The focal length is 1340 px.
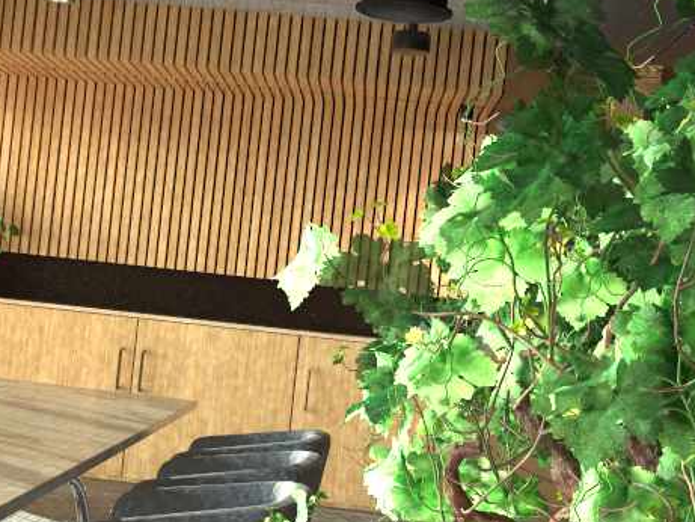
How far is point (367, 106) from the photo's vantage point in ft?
34.6

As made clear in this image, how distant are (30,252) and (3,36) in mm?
1889

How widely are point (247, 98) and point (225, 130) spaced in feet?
1.01

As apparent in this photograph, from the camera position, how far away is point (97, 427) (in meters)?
4.92

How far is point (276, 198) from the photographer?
10575 mm

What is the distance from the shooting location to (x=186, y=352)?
9934 millimetres

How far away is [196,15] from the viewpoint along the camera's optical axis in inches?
374

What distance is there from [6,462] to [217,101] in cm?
711

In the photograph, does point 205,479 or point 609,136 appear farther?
point 205,479

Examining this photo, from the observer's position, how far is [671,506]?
1336mm

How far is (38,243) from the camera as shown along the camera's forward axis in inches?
417

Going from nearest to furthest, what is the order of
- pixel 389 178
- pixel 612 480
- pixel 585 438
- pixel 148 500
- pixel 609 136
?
pixel 585 438, pixel 609 136, pixel 612 480, pixel 148 500, pixel 389 178

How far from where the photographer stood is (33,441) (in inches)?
169

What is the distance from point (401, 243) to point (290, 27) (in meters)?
8.59

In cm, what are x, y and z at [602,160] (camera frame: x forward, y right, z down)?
(118, 22, -9)

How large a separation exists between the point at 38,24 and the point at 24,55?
0.92 ft

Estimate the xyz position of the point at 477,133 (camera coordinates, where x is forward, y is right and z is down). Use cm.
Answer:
(1061, 100, -99)

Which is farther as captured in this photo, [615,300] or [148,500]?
[148,500]

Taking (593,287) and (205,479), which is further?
(205,479)

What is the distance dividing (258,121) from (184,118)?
0.59 meters

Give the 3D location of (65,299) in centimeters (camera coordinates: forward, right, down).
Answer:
(1077, -230, 31)

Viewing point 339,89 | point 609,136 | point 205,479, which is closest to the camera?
point 609,136

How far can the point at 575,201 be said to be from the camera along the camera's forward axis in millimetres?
1286
